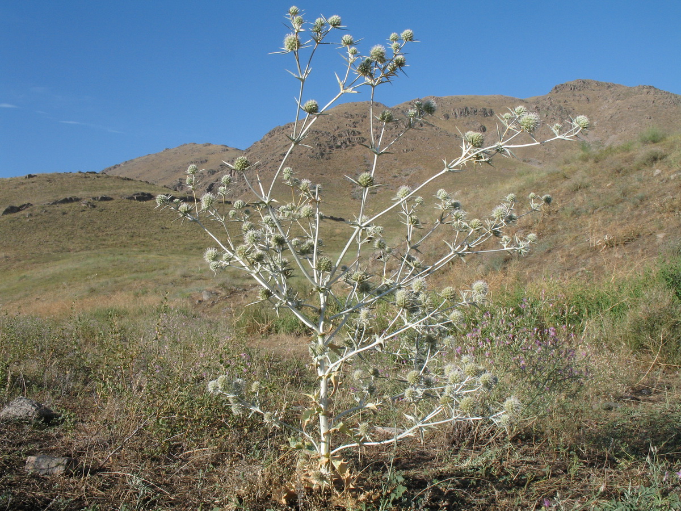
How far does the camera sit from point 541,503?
248cm

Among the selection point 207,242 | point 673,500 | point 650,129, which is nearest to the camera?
point 673,500

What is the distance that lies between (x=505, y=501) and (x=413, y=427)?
0.92 meters

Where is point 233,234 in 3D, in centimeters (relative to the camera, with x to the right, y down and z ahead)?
(-1053, -210, 3966)

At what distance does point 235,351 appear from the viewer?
531cm

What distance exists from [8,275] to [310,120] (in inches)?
1412

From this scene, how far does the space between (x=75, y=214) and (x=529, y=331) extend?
5209 centimetres

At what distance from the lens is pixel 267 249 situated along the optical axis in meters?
2.34

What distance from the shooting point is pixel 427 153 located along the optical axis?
7469 cm

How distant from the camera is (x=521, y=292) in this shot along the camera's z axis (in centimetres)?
640

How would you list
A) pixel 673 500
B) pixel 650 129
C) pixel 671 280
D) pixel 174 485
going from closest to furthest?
1. pixel 673 500
2. pixel 174 485
3. pixel 671 280
4. pixel 650 129

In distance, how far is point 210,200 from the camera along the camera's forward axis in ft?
8.69

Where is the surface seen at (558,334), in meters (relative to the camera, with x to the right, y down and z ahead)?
(2.79, 1.01, 5.14)

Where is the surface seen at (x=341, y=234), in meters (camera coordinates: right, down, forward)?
(0.09, -2.34, 44.31)

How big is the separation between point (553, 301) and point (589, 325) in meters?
0.71

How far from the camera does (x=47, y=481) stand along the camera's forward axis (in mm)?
2664

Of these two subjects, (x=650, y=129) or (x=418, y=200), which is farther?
(x=650, y=129)

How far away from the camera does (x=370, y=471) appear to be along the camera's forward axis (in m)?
2.71

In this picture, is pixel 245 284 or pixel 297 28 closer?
pixel 297 28

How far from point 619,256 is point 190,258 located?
31134 millimetres

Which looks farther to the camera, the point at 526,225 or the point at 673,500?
the point at 526,225

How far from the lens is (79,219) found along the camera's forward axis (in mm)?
44281

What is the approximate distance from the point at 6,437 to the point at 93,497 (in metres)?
1.09
